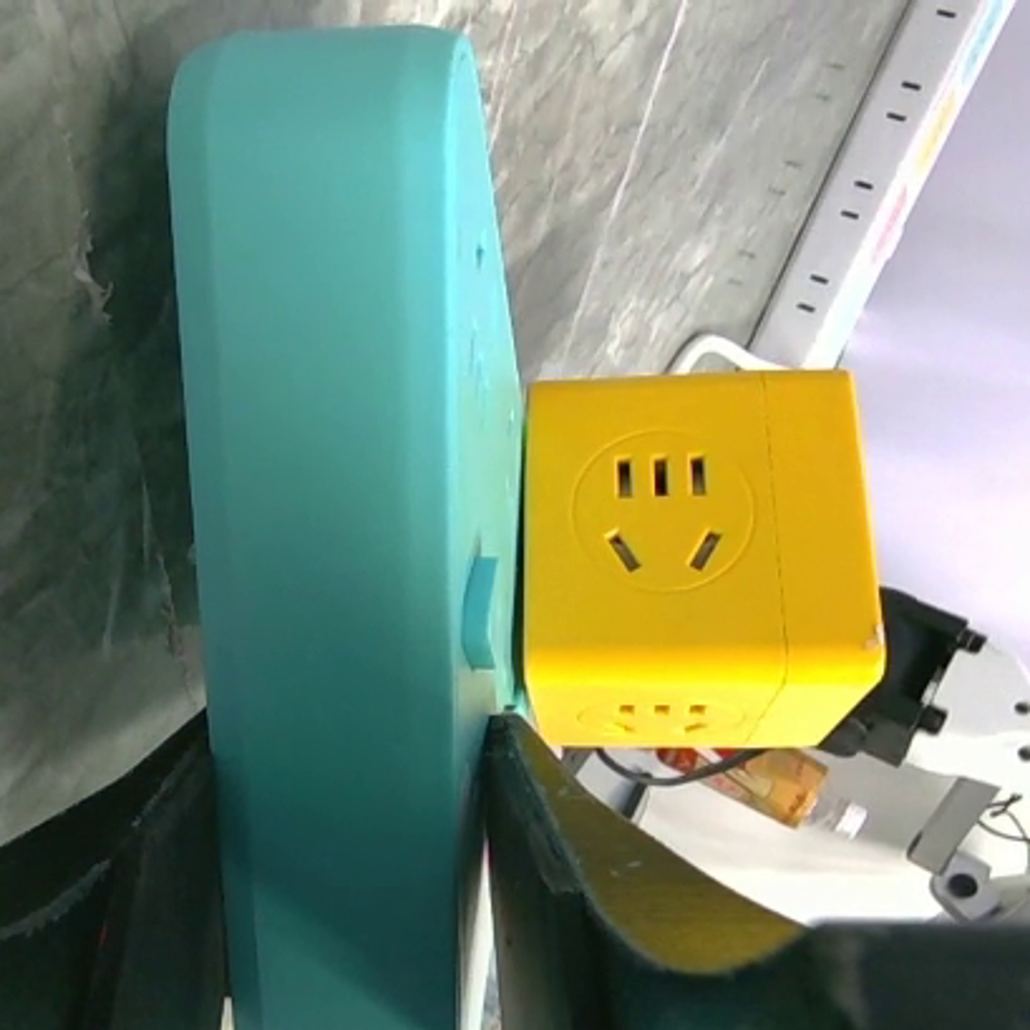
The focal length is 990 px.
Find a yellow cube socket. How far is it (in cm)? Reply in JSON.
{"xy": [701, 565], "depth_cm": 16.5}
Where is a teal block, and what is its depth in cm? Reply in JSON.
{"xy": [353, 404], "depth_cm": 10.2}
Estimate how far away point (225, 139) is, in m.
0.096
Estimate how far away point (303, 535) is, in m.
0.107
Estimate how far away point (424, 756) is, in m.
0.112
